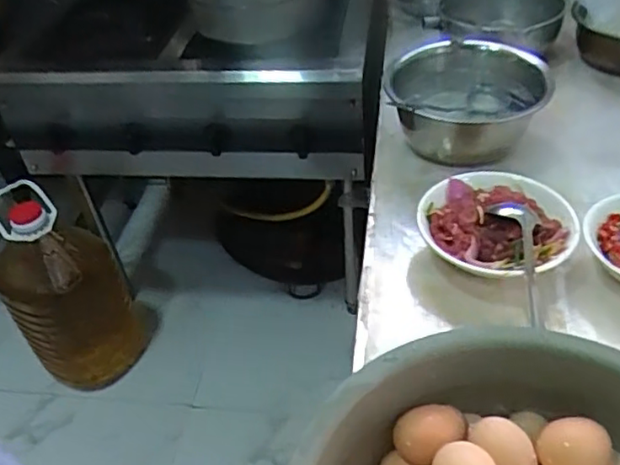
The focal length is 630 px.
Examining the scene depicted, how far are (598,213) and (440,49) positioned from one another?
0.368m

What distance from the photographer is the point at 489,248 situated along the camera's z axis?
64.9 centimetres

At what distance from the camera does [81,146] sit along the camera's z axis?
4.172 feet

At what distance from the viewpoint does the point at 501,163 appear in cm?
78.0

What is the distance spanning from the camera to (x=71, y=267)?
1288mm

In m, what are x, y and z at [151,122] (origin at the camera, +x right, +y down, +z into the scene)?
(-0.310, -0.215, 1.216)

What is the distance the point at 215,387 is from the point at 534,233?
990mm

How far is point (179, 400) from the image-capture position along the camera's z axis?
4.538 ft

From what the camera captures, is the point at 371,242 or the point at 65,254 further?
the point at 65,254

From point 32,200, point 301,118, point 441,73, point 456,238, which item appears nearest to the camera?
point 456,238

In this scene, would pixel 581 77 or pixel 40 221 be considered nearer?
pixel 581 77

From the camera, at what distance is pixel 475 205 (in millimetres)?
688

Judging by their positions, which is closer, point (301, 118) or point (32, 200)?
point (301, 118)

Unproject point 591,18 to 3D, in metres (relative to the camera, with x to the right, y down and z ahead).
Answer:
(0.447, -0.338, 0.998)

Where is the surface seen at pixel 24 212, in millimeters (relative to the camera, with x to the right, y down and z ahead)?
(-597, -41, 1297)

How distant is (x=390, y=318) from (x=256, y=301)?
0.938 metres

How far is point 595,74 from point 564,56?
0.057 m

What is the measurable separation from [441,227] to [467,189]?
7.6cm

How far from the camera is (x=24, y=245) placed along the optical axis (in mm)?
1263

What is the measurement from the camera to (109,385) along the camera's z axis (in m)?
1.441

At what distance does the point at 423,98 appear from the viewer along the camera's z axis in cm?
87.1

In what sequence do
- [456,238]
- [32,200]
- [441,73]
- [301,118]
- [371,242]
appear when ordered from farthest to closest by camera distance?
[32,200] → [301,118] → [441,73] → [371,242] → [456,238]

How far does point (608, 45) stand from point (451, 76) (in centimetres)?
31.9
